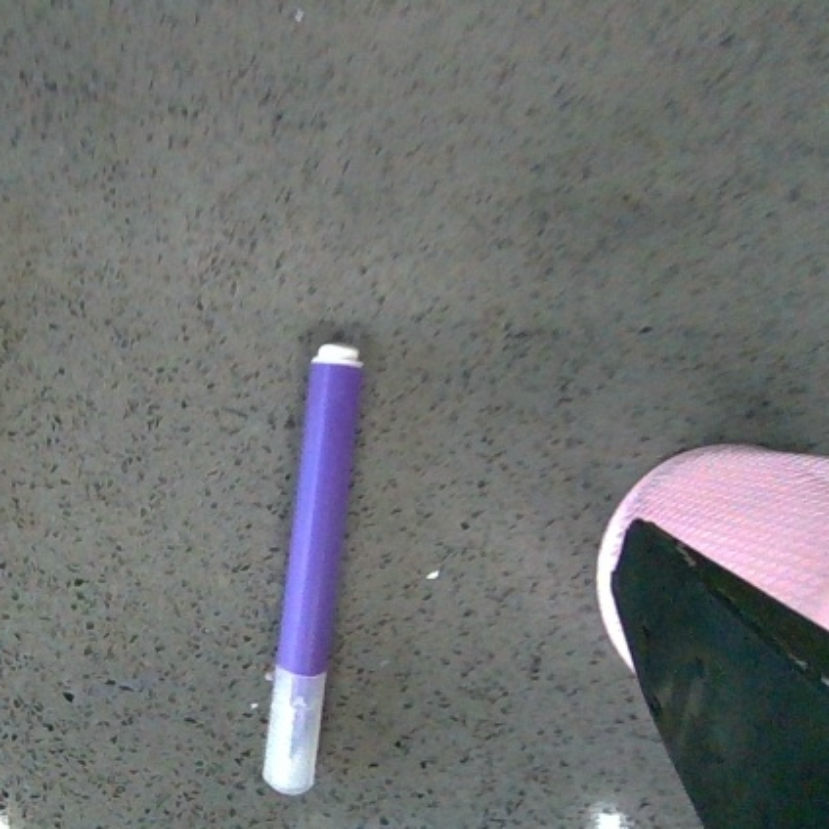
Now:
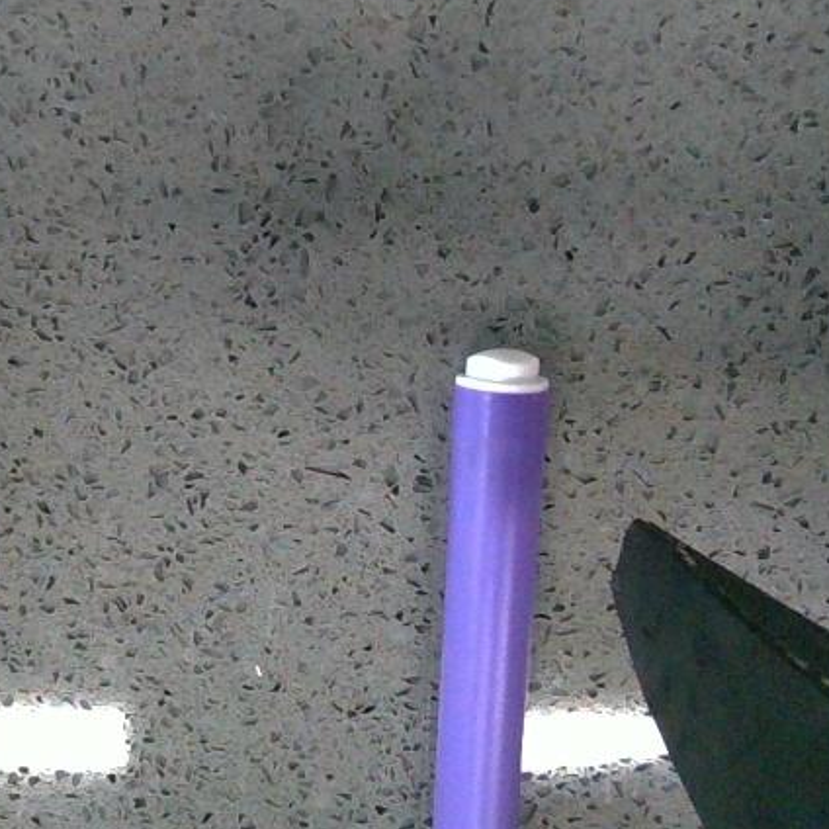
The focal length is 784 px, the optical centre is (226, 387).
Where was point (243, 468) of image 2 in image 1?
[184, 405]
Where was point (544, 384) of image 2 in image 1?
[361, 363]
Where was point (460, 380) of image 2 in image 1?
[314, 359]
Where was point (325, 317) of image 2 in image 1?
[241, 320]
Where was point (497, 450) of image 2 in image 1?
[331, 400]
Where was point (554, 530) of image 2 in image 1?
[364, 460]
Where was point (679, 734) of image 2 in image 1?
on the gripper
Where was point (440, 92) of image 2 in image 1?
[318, 204]
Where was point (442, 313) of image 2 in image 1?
[309, 325]
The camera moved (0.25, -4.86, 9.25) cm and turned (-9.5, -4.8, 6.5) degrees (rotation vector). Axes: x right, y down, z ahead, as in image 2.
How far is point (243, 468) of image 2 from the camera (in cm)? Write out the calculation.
In image 1: (184, 405)
Lens distortion: small
Without the rotation = (184, 405) rotated by (9.5, 4.8, -6.5) degrees = (245, 275)
Disparity in y = 275 - 468 = -193 px
Pixels from centre = 275 - 387 = -112 px
Depth = (focal length * move down - pixels from centre * move ahead) / disparity = (784 * (-4.86) - (-112) * 9.25) / (-193) = (-3810.24 - (-1036)) / (-193) = -2774.24 / (-193) = 14.4 cm
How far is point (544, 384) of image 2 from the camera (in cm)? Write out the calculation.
In image 1: (361, 363)
Lens distortion: small
Without the rotation = (361, 363) rotated by (9.5, 4.8, -6.5) degrees = (422, 210)
Disparity in y = 210 - 384 = -174 px
Pixels from centre = 210 - 387 = -177 px
Depth = (focal length * move down - pixels from centre * move ahead) / disparity = (784 * (-4.86) - (-177) * 9.25) / (-174) = (-3810.24 - (-1637.25)) / (-174) = -2172.99 / (-174) = 12.5 cm
